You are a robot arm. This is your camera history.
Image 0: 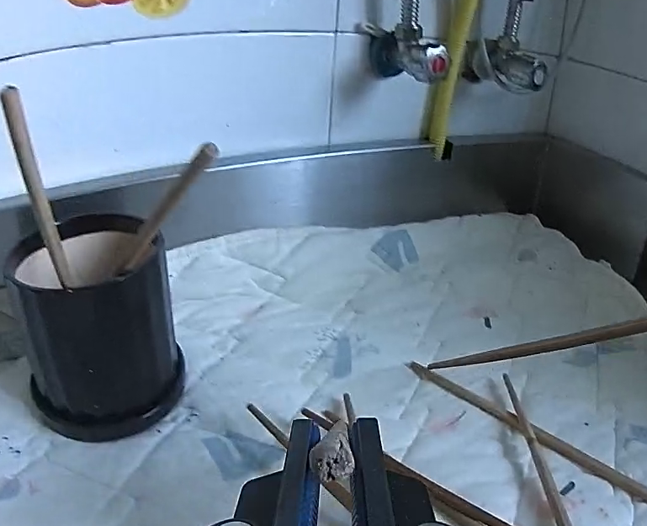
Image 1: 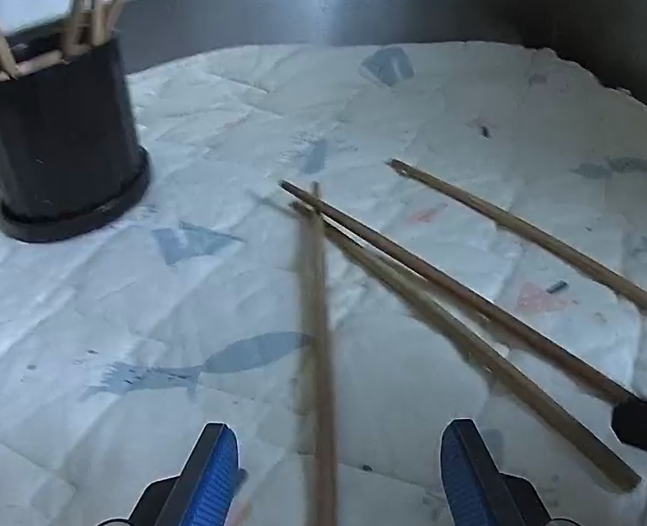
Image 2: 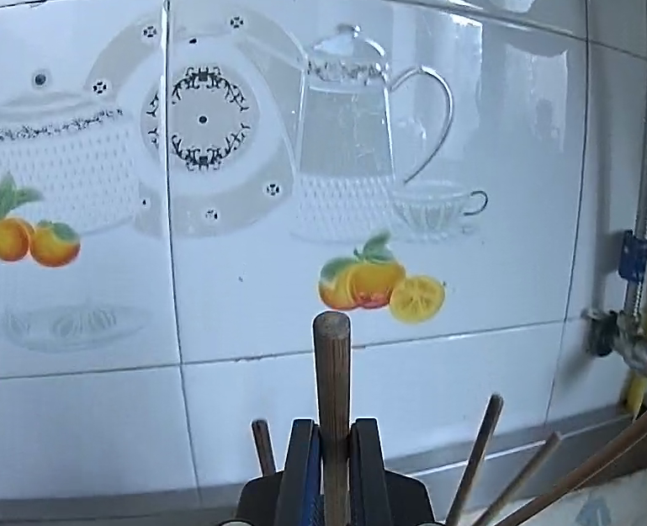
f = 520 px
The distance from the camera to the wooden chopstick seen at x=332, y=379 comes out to 11 cm.
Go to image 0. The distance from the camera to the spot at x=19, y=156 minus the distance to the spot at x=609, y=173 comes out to -36 cm.
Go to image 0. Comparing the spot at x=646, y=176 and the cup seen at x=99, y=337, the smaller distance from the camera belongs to the cup seen at x=99, y=337.
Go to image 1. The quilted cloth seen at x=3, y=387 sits 21 cm from the camera.
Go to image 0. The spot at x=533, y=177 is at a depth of 61 cm.
